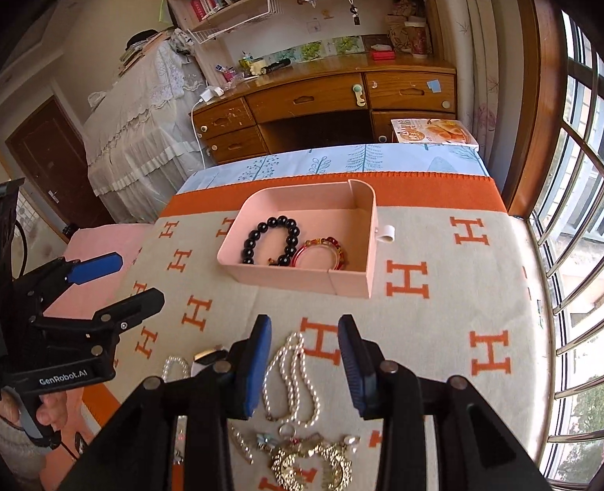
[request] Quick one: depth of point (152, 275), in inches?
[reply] 14.6 inches
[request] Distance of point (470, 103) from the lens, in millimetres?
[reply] 581 millimetres
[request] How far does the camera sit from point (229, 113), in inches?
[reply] 36.9 inches
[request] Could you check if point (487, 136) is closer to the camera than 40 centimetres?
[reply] nope
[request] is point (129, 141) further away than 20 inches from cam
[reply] yep
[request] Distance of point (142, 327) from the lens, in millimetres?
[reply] 303 millimetres
